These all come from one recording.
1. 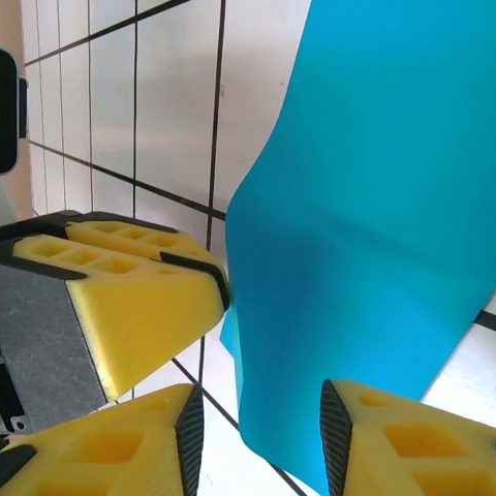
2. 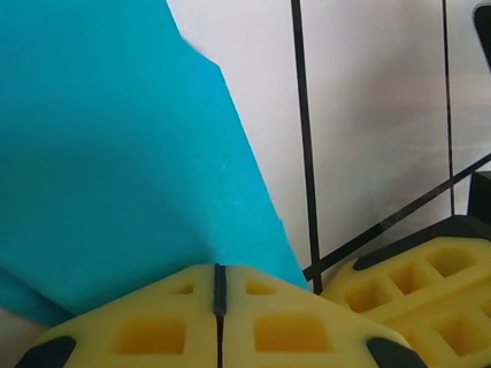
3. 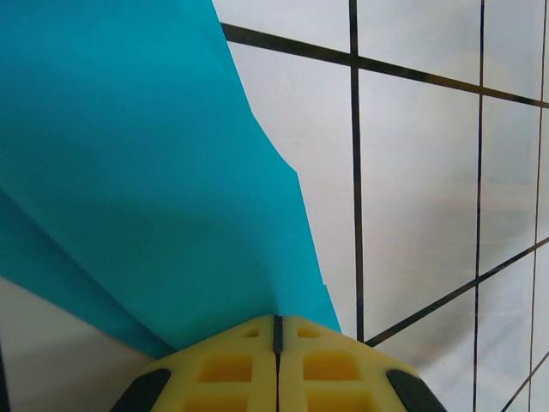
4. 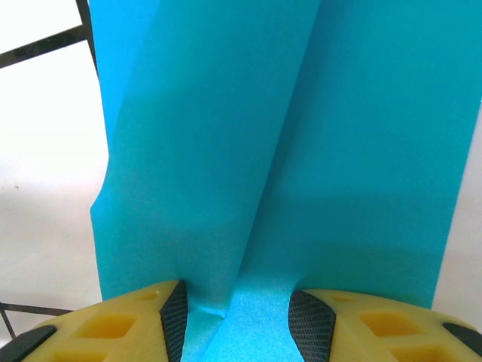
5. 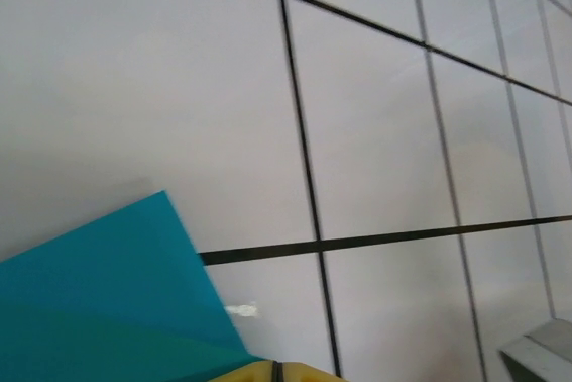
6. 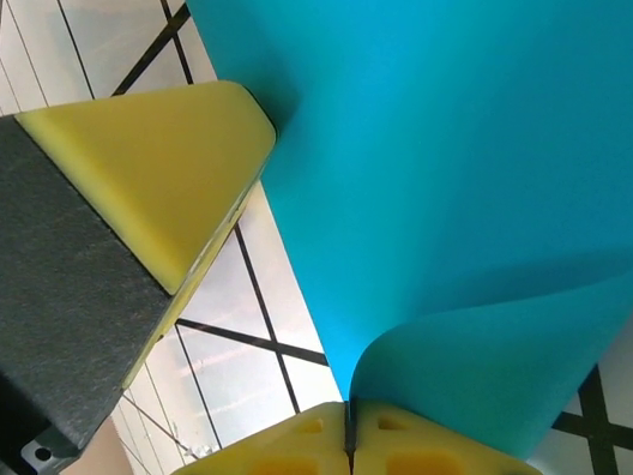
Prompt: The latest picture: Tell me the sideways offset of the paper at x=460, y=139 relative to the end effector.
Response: right: 1.7cm

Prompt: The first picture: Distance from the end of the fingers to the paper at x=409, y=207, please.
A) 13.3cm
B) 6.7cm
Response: B

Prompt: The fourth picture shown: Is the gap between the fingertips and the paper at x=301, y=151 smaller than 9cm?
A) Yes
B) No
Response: A

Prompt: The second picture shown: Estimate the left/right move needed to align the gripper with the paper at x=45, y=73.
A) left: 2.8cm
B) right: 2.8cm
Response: A

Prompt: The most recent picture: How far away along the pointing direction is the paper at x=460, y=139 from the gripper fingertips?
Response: 0.7cm

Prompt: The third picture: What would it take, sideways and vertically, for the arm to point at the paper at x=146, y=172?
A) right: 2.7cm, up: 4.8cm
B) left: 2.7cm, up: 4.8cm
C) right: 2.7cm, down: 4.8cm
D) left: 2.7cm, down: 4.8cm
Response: B

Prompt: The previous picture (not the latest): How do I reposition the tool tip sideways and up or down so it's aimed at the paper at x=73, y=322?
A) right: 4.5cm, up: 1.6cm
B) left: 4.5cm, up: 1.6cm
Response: B

